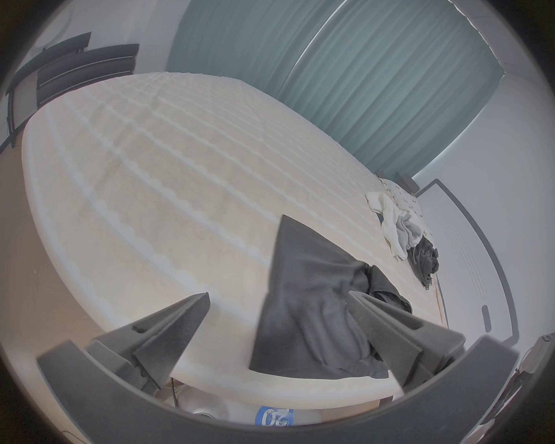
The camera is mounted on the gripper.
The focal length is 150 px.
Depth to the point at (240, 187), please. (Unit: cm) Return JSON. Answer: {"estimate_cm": 25.2}
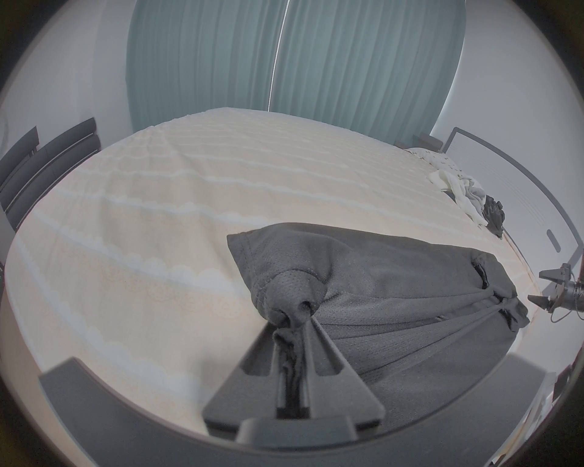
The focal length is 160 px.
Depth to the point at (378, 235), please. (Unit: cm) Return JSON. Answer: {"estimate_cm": 17.3}
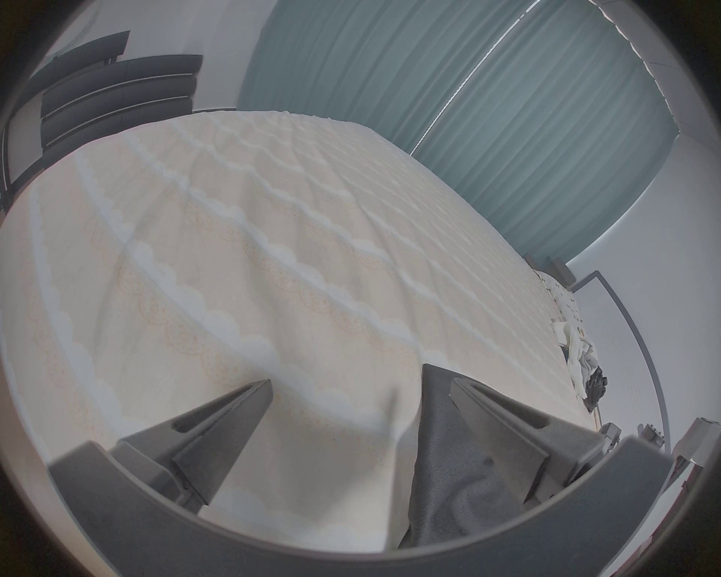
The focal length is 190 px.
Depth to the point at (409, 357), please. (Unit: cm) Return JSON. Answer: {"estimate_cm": 15.3}
